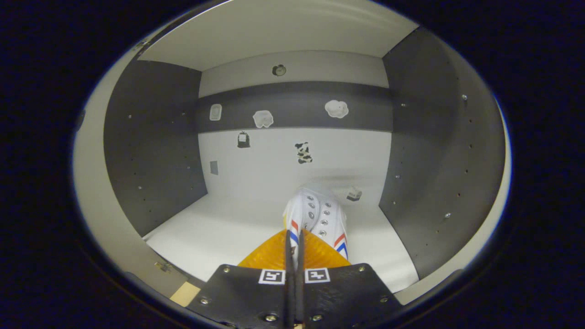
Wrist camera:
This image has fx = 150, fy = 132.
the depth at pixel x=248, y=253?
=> Depth: 19.3 centimeters.
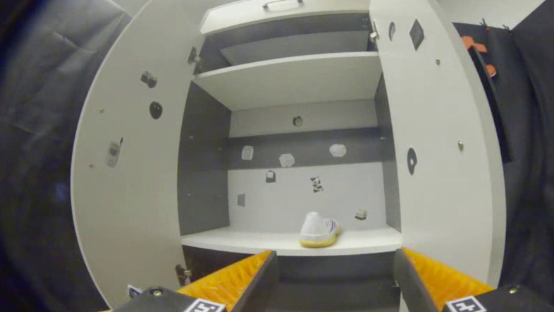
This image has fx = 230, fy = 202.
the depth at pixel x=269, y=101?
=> Depth: 73.1 centimeters.
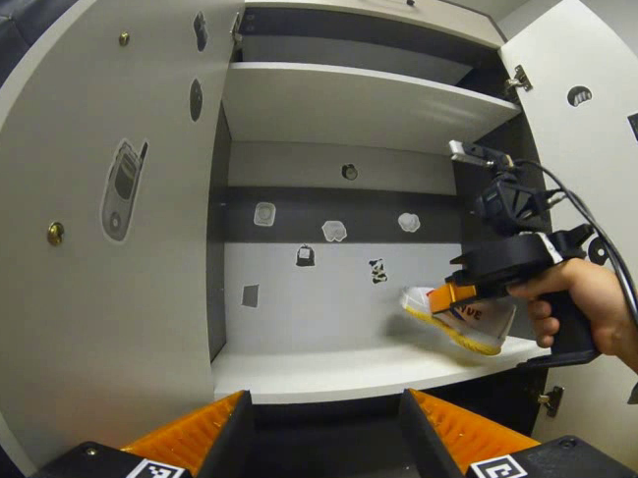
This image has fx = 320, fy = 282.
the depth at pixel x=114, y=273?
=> Depth: 11.0 centimeters.
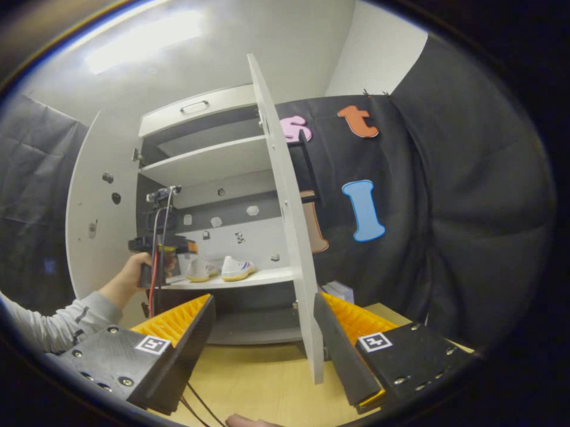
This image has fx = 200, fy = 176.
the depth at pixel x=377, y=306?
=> Depth: 73.7 centimeters.
